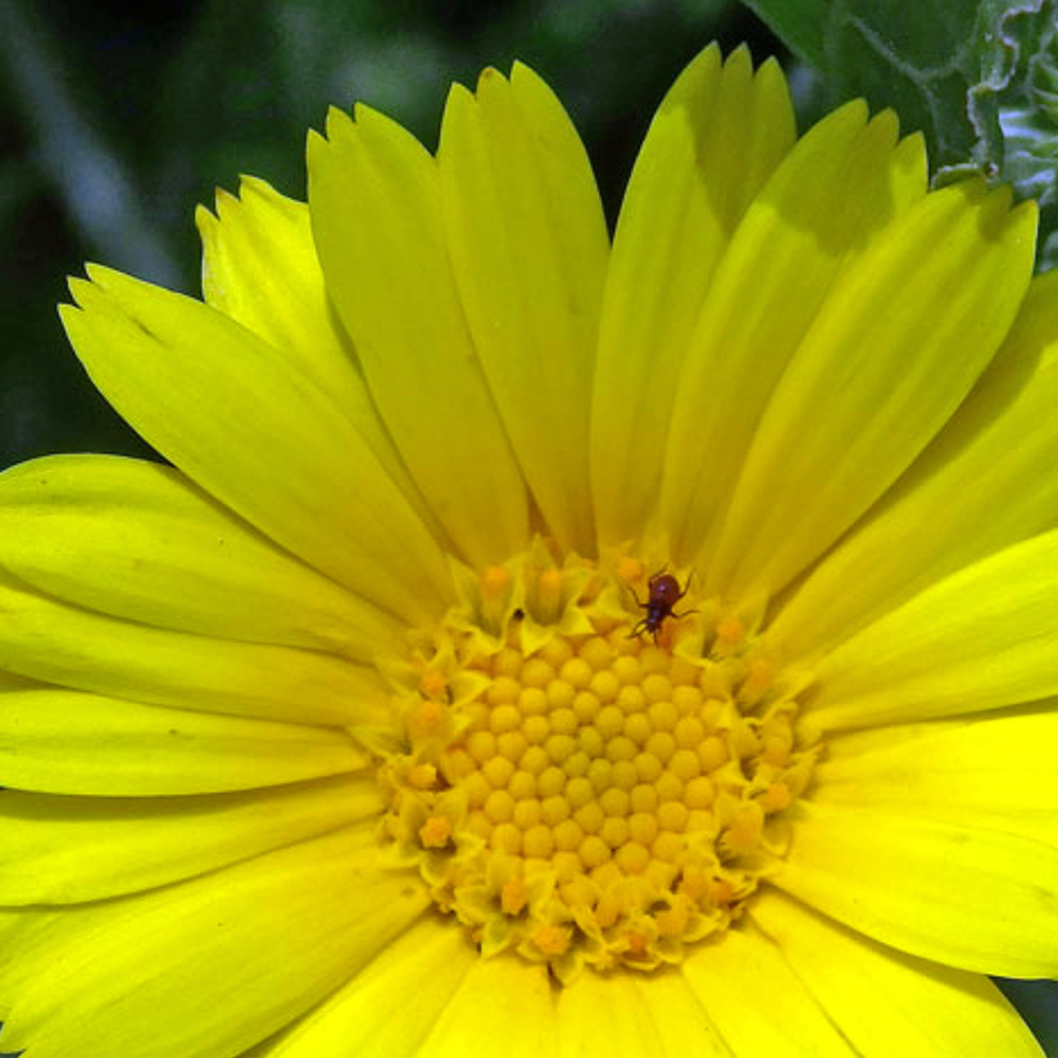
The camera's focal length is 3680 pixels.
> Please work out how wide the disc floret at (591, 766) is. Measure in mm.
12 mm
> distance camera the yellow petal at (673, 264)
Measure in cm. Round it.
10 cm
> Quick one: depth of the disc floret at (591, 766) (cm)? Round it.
11 cm
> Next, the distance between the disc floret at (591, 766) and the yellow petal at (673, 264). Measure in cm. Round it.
2 cm
